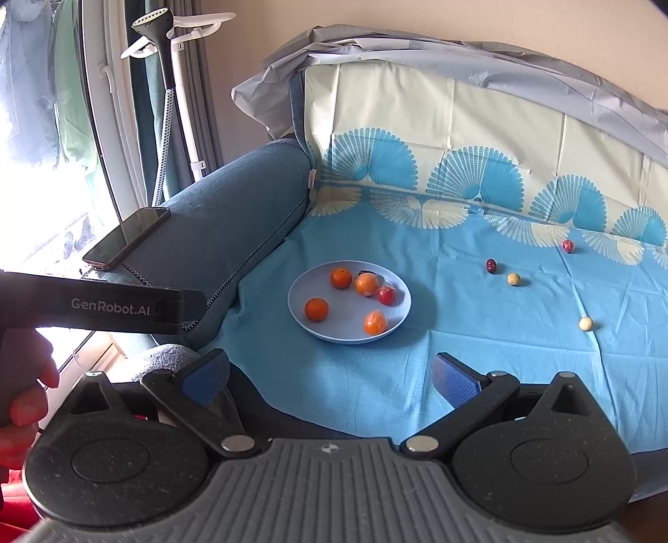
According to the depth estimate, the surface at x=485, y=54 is 58.6 centimeters from the camera.
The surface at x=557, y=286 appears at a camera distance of 51.3 centimeters.
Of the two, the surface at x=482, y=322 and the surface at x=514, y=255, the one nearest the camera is the surface at x=482, y=322.
